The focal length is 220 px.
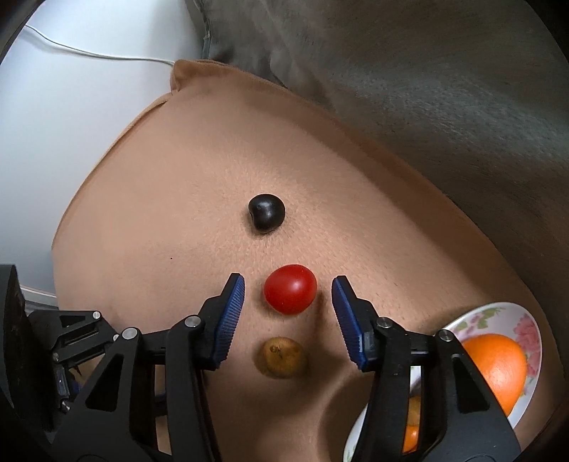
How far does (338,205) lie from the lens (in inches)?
6.23

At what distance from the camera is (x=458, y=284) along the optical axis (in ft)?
0.392

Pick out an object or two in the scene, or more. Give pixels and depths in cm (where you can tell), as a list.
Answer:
- brownish-yellow round fruit (281, 357): 11.3 cm
- small red tomato (290, 289): 12.3 cm
- white flowered plate (526, 319)

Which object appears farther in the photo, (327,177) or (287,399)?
(327,177)

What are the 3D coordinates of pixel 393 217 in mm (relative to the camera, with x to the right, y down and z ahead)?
(78, -5, 146)

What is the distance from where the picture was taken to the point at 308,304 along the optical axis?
0.128 metres

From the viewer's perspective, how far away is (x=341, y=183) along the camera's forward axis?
0.163 m

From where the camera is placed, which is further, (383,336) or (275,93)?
(275,93)

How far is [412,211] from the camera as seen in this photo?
14.4cm

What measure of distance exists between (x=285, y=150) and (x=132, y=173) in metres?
0.196

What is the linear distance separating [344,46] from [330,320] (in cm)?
17.6

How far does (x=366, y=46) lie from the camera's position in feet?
0.284

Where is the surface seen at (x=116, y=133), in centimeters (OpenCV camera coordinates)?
(-25.7, -13.8, 23.7)

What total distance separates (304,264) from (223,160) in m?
0.121

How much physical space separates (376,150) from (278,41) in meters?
0.132

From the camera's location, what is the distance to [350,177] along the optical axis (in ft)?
0.534

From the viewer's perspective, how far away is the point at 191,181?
194 millimetres

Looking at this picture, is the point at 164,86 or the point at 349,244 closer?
the point at 349,244
